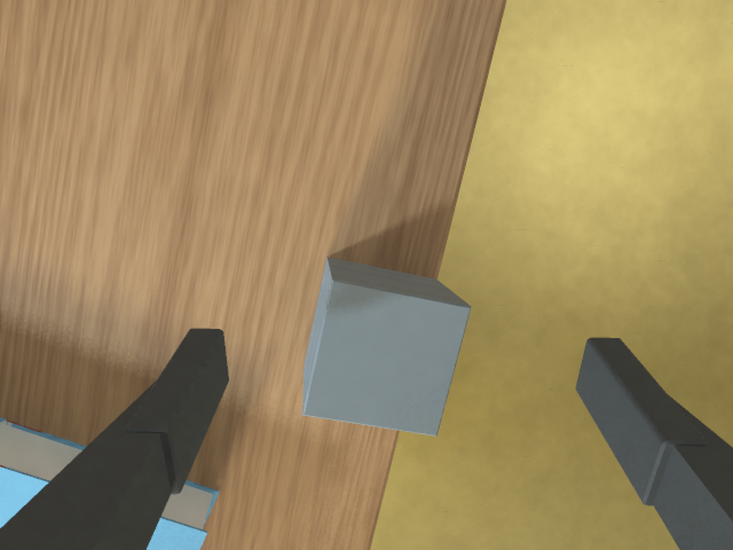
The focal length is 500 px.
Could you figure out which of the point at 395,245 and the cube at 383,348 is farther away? The point at 395,245 is more distant.
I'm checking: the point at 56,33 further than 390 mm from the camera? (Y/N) N
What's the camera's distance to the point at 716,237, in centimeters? Looks like 102.0 cm.
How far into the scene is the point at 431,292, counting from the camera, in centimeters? Approximately 16.8 cm.
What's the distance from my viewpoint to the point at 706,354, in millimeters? Roughly 1068 mm from the viewpoint.
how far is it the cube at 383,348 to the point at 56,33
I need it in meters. Estimated: 0.154 m.
